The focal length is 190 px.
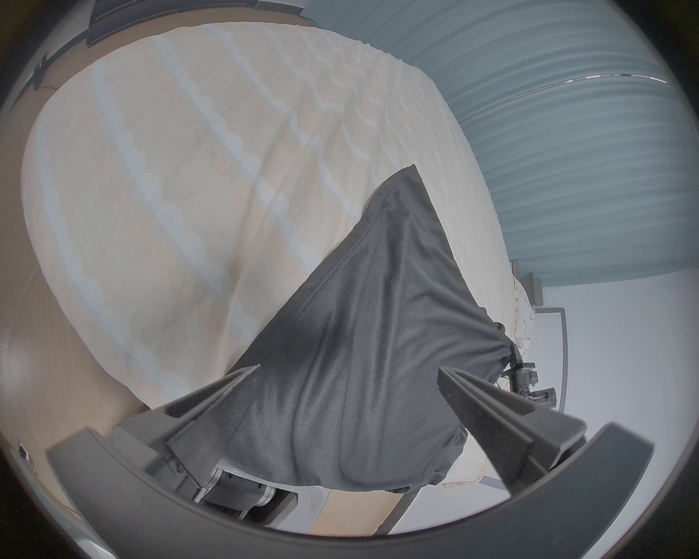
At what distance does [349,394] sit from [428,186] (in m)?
0.372

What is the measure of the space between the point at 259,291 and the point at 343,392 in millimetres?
122

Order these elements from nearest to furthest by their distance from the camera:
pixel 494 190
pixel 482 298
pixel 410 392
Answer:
pixel 410 392, pixel 482 298, pixel 494 190

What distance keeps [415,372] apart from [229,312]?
0.816ft

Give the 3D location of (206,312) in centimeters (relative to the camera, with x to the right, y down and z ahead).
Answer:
(-9.7, 2.2, 11.1)

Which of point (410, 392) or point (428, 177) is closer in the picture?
point (410, 392)

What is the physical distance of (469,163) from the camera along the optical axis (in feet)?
2.213

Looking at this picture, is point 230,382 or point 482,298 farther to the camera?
point 482,298

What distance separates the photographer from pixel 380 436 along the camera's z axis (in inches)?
7.73

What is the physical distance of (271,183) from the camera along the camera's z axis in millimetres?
147

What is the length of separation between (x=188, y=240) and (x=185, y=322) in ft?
0.182

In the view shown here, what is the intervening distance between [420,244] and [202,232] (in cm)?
26.5

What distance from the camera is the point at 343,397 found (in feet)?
0.547

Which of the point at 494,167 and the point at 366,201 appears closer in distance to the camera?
the point at 366,201

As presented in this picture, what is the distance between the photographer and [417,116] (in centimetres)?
37.9

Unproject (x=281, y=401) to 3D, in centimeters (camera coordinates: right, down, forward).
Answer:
(-5.4, 9.7, 13.1)

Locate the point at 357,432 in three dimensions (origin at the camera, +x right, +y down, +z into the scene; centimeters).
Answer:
(1.0, 17.0, 17.5)

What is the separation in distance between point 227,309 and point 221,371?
4.5cm

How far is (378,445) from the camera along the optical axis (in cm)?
19.6

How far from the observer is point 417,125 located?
1.192 feet

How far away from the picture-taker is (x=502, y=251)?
3.117 ft

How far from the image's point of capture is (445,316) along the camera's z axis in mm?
318

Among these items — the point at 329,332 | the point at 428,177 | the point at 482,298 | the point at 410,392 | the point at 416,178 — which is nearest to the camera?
the point at 329,332
